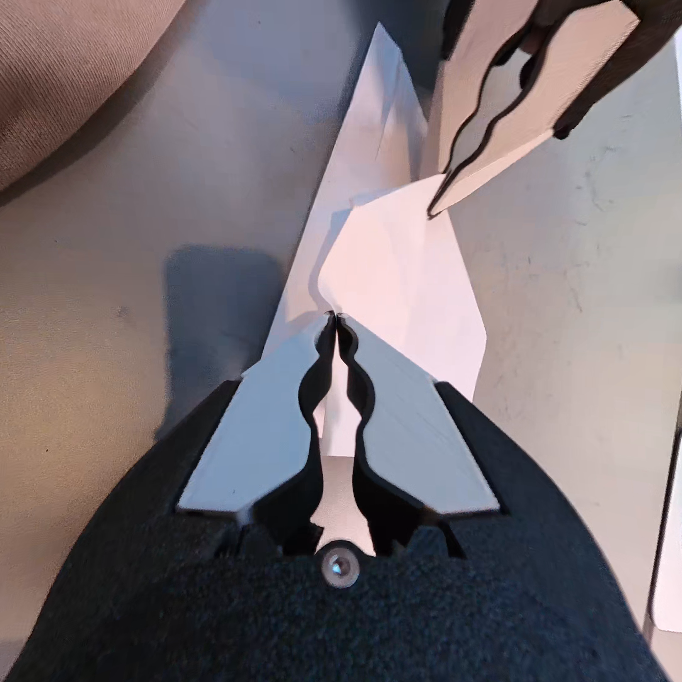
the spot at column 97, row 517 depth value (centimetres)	6.1
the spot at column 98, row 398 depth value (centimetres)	12.3
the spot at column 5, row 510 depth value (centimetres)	10.9
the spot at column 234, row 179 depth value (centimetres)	15.0
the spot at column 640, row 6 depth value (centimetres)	13.4
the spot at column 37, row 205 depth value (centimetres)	11.7
